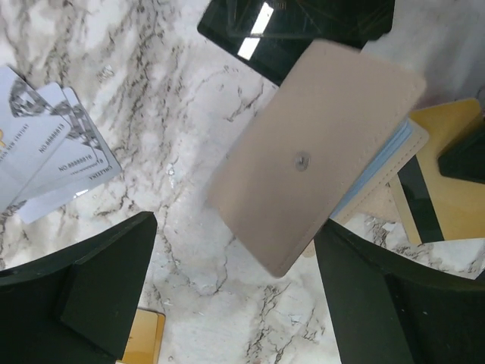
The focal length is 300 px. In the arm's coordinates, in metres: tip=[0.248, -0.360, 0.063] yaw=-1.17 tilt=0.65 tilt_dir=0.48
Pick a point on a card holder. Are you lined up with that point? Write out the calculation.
Card holder: pixel (341, 102)
Going straight down, the gripper lands at: (234, 214)
Gap right in the image ≈ 0.049 m
Gap up in the image ≈ 0.057 m
Image right, in the arm's axes = (cos(yaw), sin(yaw)) = (cos(-1.17), sin(-1.17)) = (0.390, -0.921)
Image up, in the arm's axes = (-sin(yaw), cos(yaw)) = (0.921, 0.390)
Move = gap right · image right + gap up · image up = 0.049 · (0.390, -0.921) + 0.057 · (0.921, 0.390) = (0.072, -0.023) m
New position = tip + move = (0.248, -0.360) + (0.072, -0.023) = (0.320, -0.383) m
Length of the move = √(0.072² + (-0.023)²) = 0.076 m
Lined up (within 0.02 m)? 0.076 ≥ 0.02, so no
